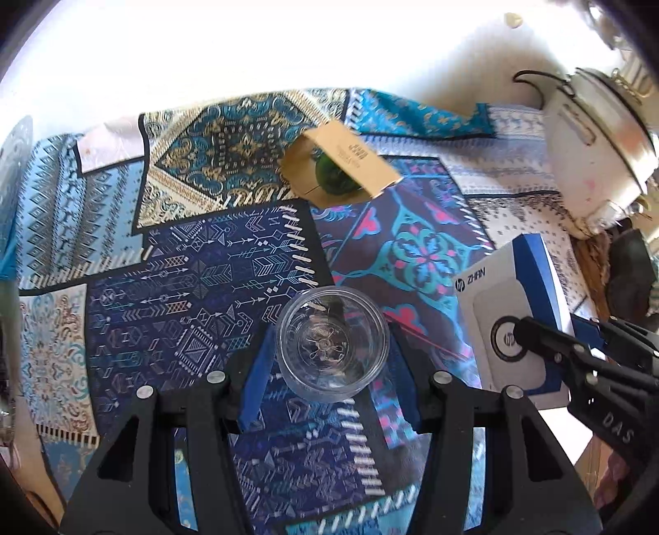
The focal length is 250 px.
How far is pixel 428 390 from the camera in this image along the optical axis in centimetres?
7.2

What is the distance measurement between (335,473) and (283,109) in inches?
13.13

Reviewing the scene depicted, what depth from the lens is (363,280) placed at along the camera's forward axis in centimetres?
19.8

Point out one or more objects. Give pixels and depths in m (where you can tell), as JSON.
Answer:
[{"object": "white appliance", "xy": [593, 148]}, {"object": "tan cardboard carton", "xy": [350, 159], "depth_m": 0.174}, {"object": "clear plastic cup", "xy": [333, 344]}]

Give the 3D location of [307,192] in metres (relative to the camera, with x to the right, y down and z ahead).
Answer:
(-0.020, -0.066, 0.221)

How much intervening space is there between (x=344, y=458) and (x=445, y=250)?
0.660 ft

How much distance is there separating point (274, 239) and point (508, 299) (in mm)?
176

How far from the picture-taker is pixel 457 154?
321mm

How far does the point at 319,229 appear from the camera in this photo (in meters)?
0.212

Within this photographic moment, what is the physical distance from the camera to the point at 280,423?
0.139 metres

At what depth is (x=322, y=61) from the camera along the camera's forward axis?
0.211 meters

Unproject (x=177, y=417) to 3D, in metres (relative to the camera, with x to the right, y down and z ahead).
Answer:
(-0.050, 0.049, 0.060)

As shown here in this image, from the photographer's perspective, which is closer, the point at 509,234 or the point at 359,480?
the point at 359,480

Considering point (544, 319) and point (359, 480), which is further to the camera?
point (359, 480)

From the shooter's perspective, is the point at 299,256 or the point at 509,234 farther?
the point at 509,234

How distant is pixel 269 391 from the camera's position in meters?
0.148

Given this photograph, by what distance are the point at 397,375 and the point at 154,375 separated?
159mm

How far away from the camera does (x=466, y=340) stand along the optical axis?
18.9 centimetres
